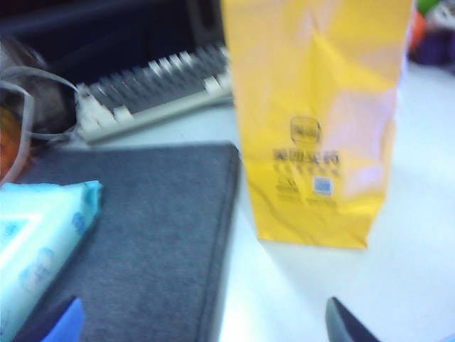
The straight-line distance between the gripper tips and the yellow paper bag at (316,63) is 14.3 centimetres.
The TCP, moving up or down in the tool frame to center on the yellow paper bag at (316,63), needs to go 4.4 centimetres up.
